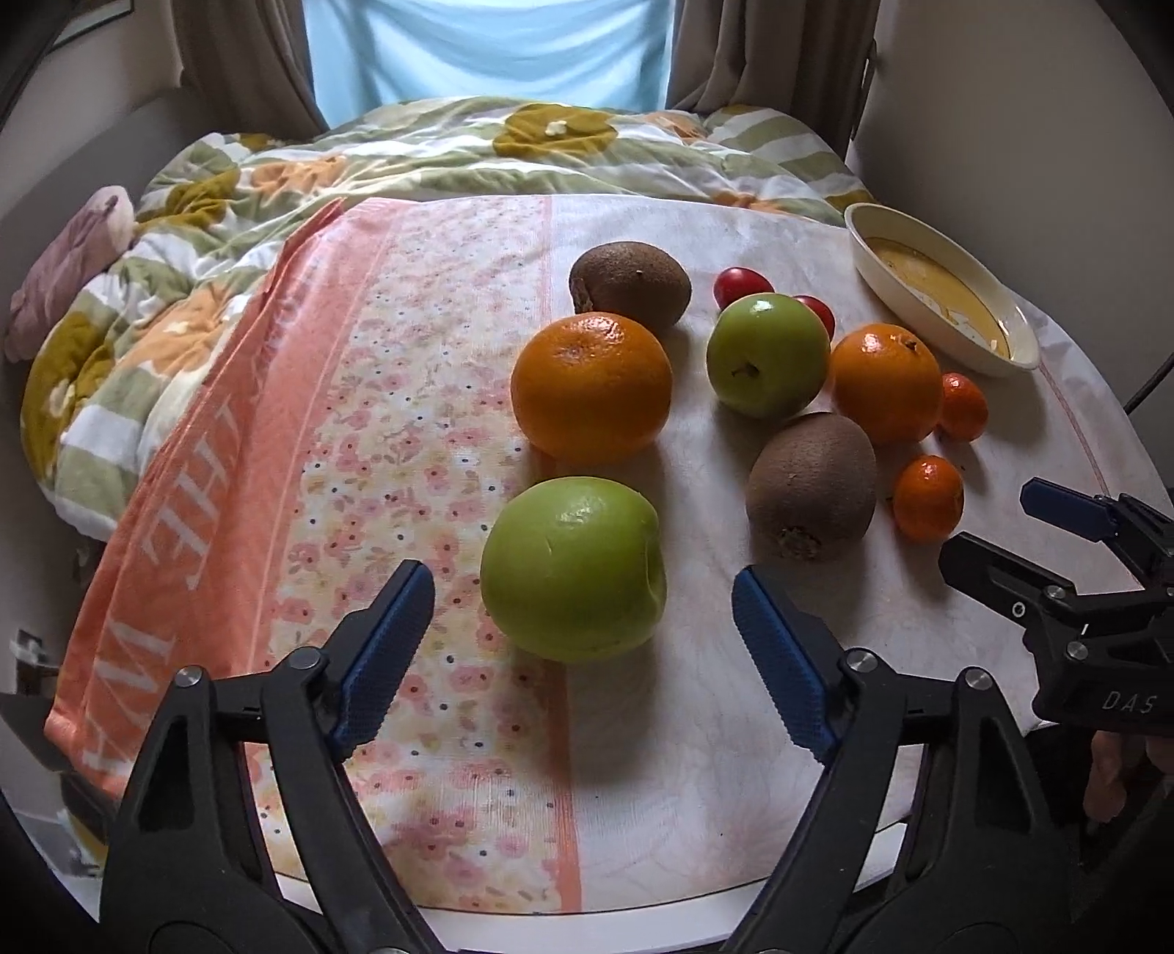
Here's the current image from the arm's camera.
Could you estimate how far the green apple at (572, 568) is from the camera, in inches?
around 4.1 in
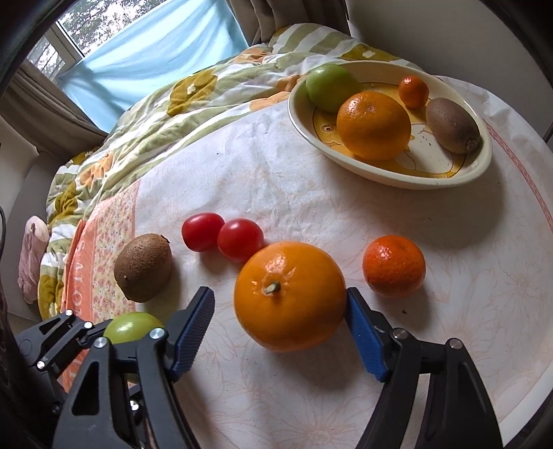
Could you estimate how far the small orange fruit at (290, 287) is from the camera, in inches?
around 3.6 in
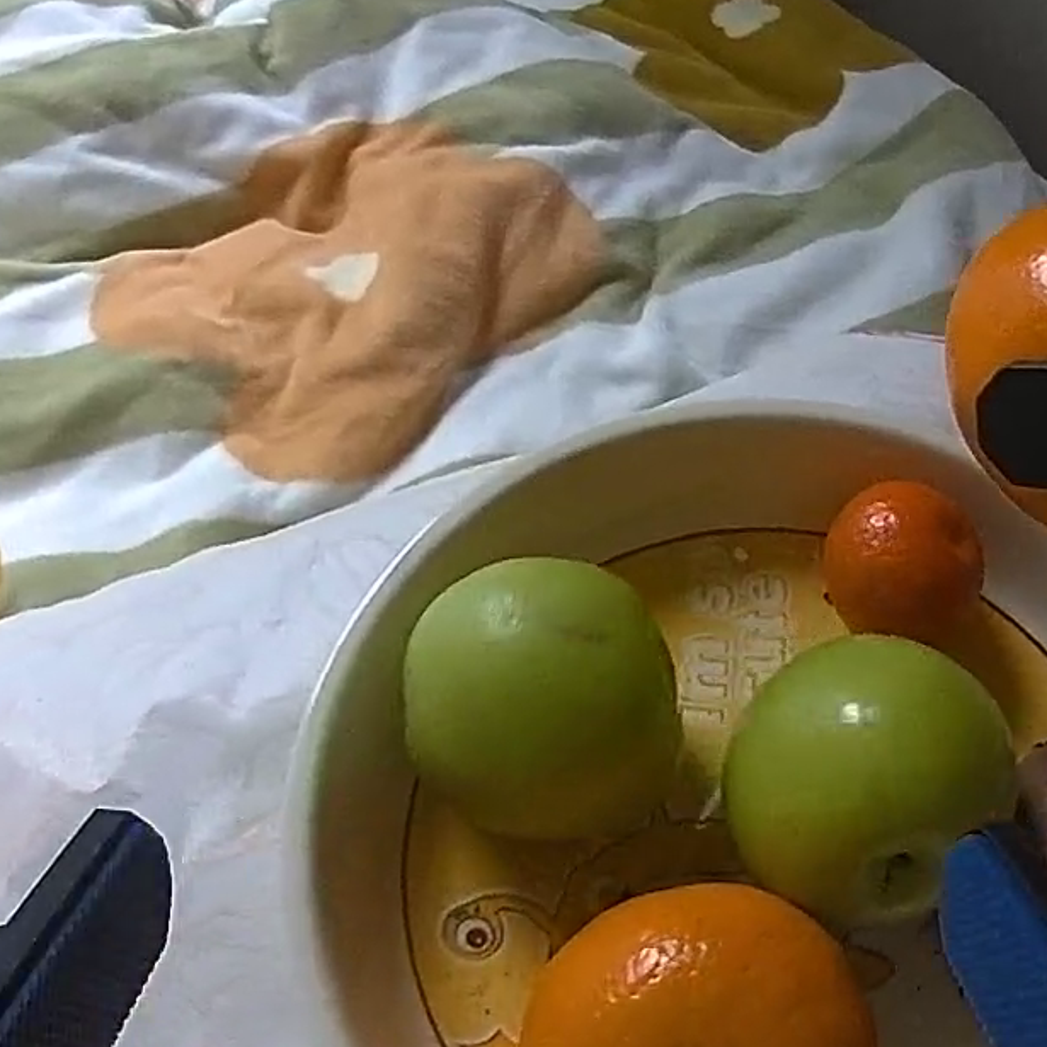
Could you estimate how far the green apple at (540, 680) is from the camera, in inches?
around 6.9 in
